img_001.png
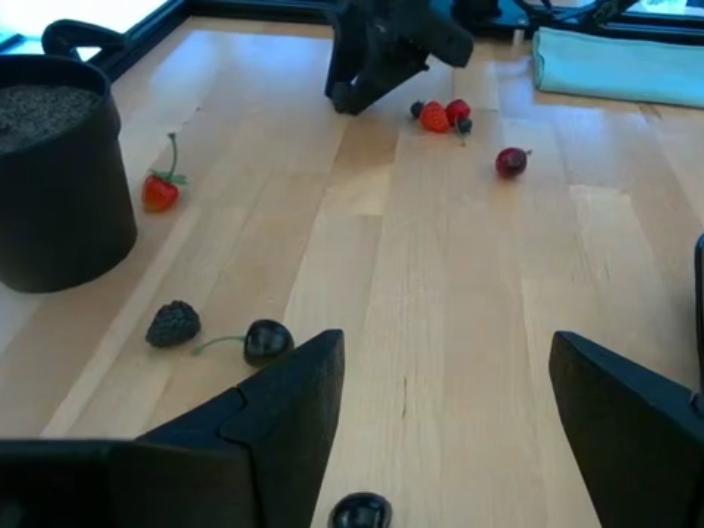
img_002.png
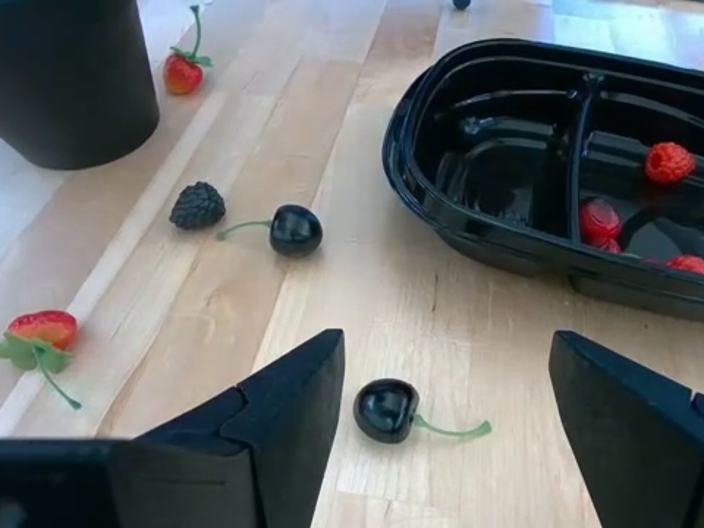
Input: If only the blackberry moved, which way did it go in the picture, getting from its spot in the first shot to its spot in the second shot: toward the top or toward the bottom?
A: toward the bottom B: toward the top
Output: B: toward the top
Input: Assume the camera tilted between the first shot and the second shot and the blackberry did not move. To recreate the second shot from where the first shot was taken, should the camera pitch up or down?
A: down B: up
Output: A: down
